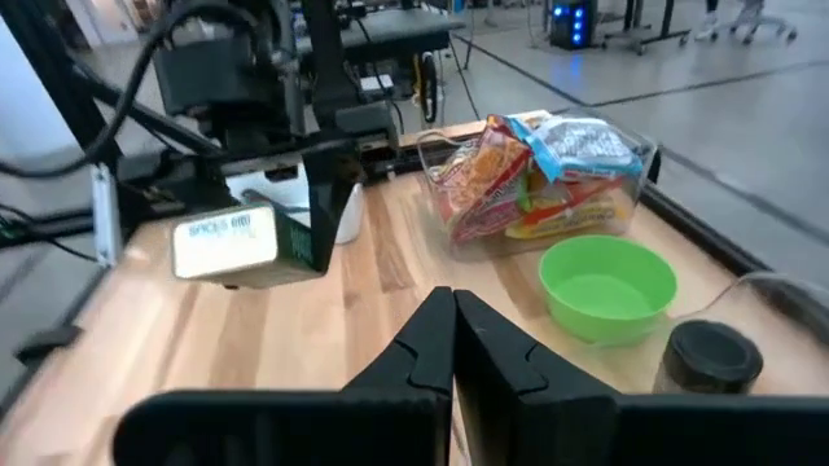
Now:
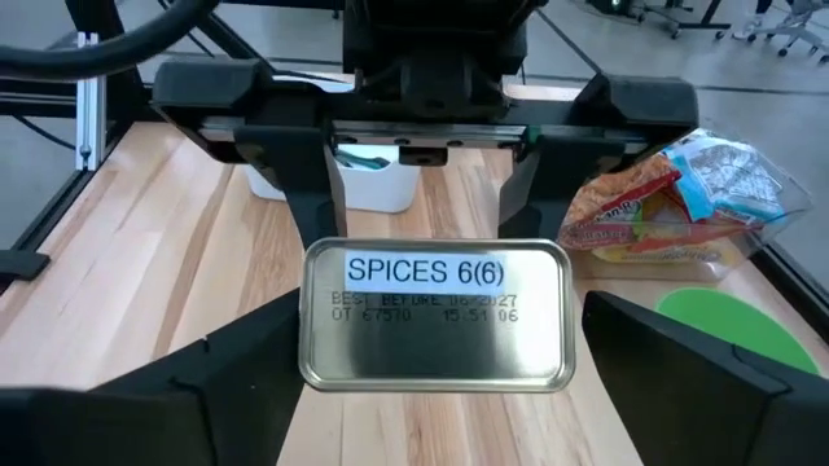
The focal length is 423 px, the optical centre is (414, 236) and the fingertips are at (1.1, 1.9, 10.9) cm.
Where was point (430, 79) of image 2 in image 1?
[241, 137]
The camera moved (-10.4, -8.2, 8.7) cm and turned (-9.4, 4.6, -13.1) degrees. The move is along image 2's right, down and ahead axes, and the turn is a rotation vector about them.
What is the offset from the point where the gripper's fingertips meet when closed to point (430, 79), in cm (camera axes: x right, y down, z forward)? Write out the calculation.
In image 1: (241, 137)
Lens distortion: small
Without the rotation = (241, 137) rotated by (9.4, -4.6, 13.1) degrees = (226, 10)
Disparity in x = 226 - 430 = -204 px
Pixels from centre = 226 - 414 = -188 px
Depth = (focal length * move right - pixels from centre * move ahead) / disparity = (423 * (-10.4) - (-188) * 8.7) / (-204) = (-4399.2 - (-1635.6)) / (-204) = -2763.6 / (-204) = 13.5 cm
Right of the camera = (x - centre x) * depth / focal length = (430 - 414) * 13.5 / 423 = 0.5 cm
Down from the camera = (y - centre y) * depth / focal length = (79 - 236) * 13.5 / 423 = -5.0 cm
Offset = (right, down, depth) - fingertips = (0.5, -5.0, 13.5) - (1.1, 1.9, 10.9) = (-0.6, -6.9, 2.6) cm
Between the fingers? no
